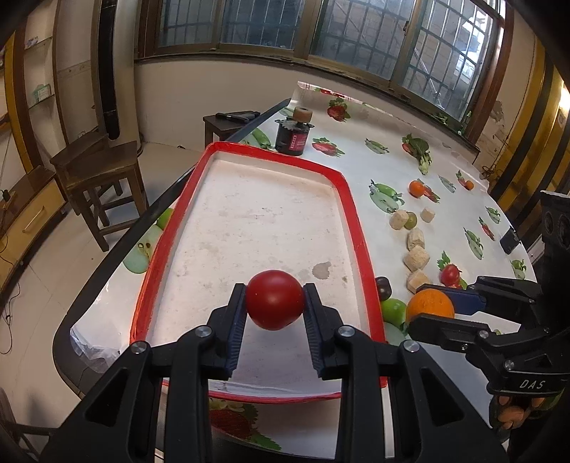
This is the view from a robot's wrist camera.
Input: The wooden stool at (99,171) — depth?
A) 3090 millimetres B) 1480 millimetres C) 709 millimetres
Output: C)
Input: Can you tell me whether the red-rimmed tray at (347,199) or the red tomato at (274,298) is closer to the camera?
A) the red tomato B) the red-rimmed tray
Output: A)
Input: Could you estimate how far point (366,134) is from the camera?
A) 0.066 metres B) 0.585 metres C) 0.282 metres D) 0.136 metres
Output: B)
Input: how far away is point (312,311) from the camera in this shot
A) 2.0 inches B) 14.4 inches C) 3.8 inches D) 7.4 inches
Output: C)
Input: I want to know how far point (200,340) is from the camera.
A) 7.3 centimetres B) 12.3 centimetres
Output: A)
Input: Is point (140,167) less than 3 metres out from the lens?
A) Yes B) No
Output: A)
